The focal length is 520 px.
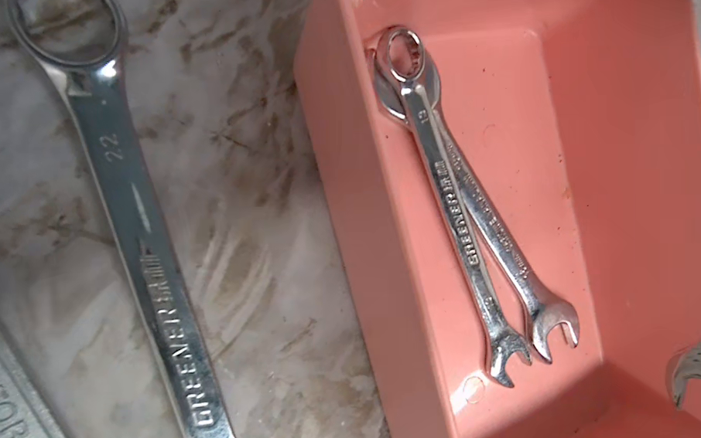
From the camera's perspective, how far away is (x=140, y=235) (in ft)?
0.68

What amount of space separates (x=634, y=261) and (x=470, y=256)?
3.52 inches

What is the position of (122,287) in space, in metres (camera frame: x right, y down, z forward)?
(-0.079, 0.025, 0.207)

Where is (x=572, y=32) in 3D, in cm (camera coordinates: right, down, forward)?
(11.3, -8.8, 25.5)

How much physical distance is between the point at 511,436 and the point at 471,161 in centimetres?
13.3

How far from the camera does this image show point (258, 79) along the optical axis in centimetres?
22.8

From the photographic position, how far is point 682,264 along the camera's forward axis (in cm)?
22.2

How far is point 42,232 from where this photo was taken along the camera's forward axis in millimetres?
201

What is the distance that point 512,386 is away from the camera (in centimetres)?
25.2

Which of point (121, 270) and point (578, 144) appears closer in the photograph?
point (121, 270)

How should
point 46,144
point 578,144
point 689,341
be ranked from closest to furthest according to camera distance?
1. point 46,144
2. point 689,341
3. point 578,144

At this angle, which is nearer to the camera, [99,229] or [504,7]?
[99,229]

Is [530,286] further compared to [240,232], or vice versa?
[530,286]

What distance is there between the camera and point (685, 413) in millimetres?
233

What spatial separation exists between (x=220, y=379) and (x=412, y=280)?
101 millimetres

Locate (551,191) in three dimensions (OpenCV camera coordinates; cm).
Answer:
(11.0, -1.4, 27.1)

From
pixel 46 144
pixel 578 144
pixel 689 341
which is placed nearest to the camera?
pixel 46 144

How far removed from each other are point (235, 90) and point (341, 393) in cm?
12.5

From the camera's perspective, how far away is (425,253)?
24.2cm

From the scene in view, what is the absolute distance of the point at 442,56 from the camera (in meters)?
0.25

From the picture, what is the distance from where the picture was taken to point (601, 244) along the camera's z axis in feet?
0.86

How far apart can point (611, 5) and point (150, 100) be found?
7.88 inches

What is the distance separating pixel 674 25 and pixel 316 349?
0.20 meters
